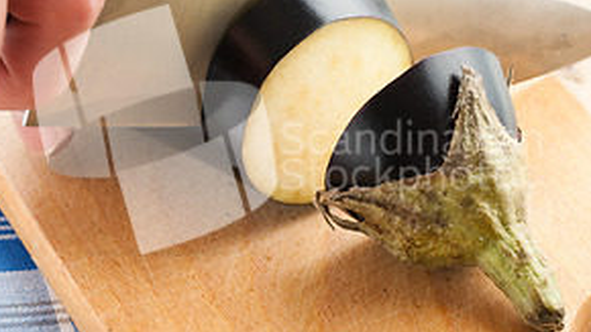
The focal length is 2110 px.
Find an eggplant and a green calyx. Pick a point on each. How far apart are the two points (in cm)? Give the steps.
Eggplant: pixel (347, 92), depth ≈ 65.5 cm
Green calyx: pixel (461, 212), depth ≈ 61.9 cm
Gap across the image ≈ 4.8 cm
Depth gap = 65.5 − 61.9 = 3.6 cm
Total distance = √(gap across the image² + depth gap²) = √(4.8² + 3.6²) = 6.0 cm
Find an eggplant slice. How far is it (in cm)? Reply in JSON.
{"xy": [302, 76], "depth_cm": 64.9}
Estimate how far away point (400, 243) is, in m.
0.629
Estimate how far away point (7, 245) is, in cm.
69.4
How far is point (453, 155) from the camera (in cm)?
61.7
